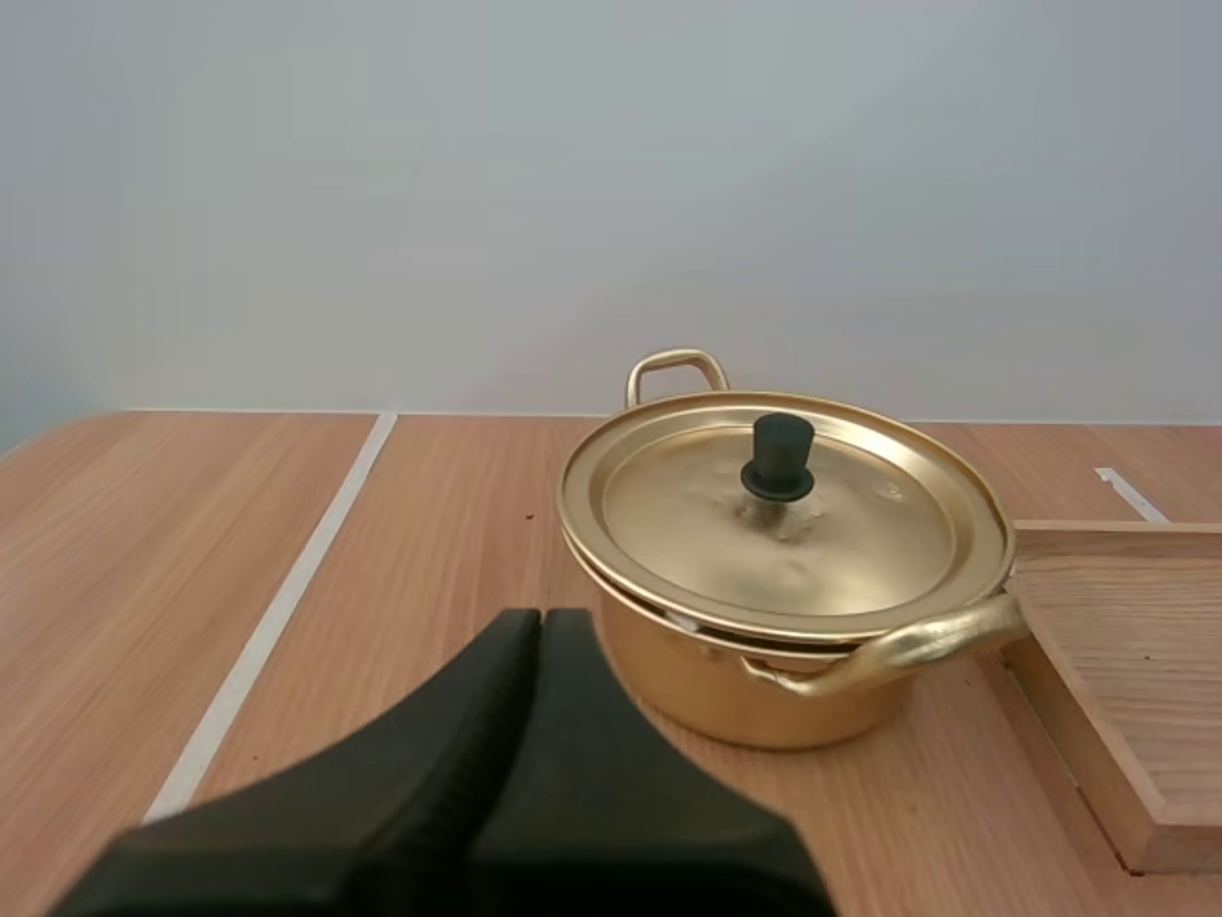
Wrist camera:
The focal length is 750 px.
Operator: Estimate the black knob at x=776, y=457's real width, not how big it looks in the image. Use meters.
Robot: 0.020 m
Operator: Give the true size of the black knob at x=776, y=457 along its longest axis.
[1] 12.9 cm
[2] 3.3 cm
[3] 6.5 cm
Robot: [2] 3.3 cm
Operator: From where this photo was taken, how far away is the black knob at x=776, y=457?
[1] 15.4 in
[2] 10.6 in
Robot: [2] 10.6 in
